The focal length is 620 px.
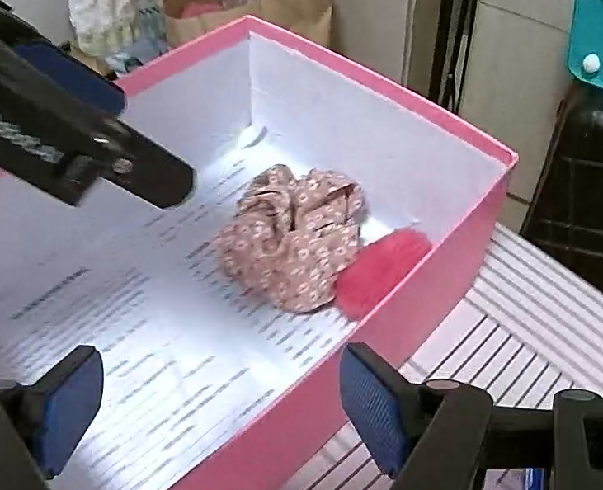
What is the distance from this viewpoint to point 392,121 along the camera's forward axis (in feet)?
1.127

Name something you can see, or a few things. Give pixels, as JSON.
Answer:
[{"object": "box wall", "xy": [428, 301]}]

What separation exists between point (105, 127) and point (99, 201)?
0.734 feet

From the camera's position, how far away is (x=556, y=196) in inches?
32.61

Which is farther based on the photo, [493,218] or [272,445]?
[493,218]

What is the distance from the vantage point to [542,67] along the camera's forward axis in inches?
36.84

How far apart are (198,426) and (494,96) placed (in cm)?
89.6

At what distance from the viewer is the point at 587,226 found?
82.2 centimetres

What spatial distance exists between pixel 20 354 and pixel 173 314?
9.4 centimetres

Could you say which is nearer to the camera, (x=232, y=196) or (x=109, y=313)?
(x=109, y=313)

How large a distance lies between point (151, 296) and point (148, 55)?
92.1 centimetres

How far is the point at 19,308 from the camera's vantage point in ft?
1.132

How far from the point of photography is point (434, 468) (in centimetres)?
7.8

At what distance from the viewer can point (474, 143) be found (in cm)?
31.1

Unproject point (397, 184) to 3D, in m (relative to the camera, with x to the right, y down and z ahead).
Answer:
(0.058, -0.036, 0.366)

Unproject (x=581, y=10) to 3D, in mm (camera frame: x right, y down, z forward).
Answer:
(363, -288, 682)

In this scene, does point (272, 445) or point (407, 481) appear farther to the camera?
point (272, 445)

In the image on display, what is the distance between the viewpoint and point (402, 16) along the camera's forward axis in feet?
3.828
